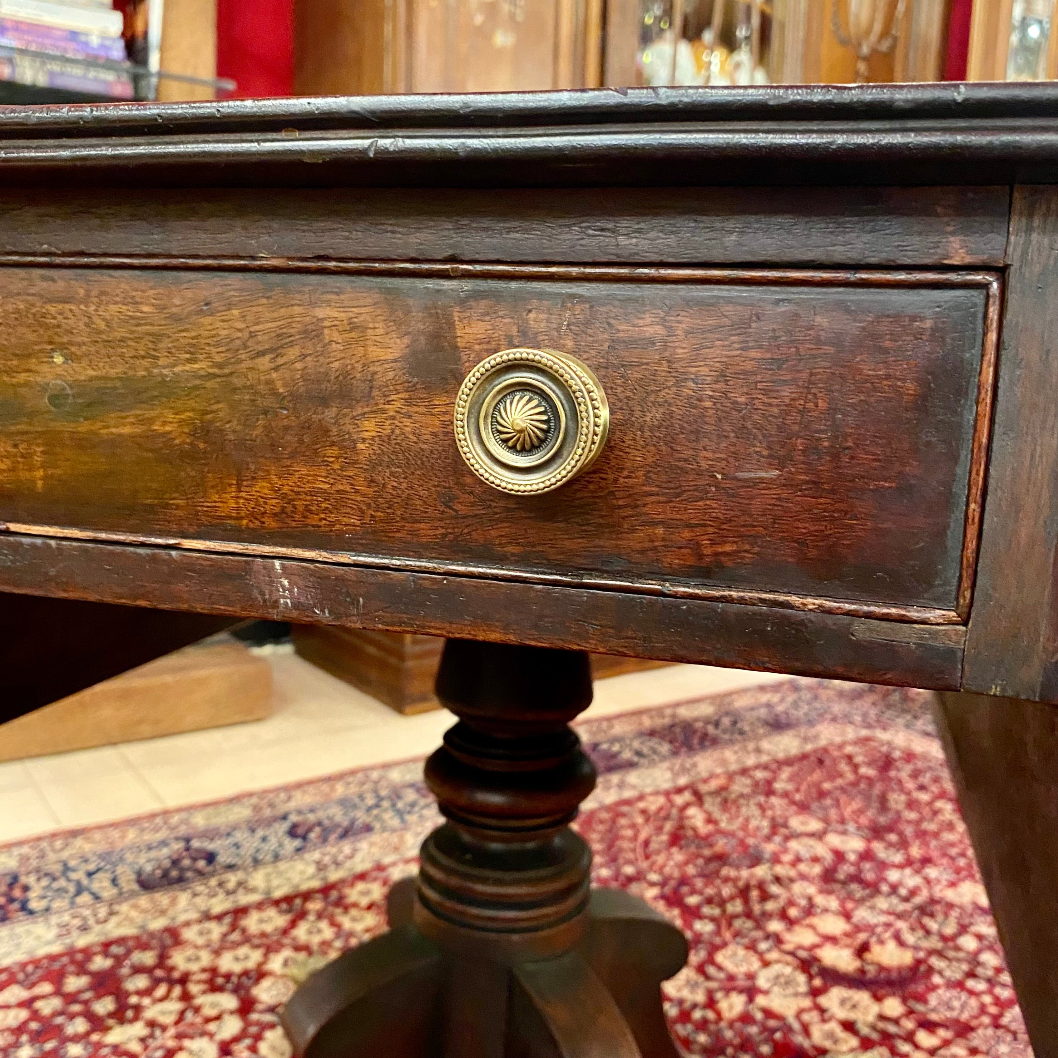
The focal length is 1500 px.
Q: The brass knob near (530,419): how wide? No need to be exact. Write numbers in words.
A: Four centimetres.
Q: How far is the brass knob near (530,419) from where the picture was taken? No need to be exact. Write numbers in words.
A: Thirty-eight centimetres.
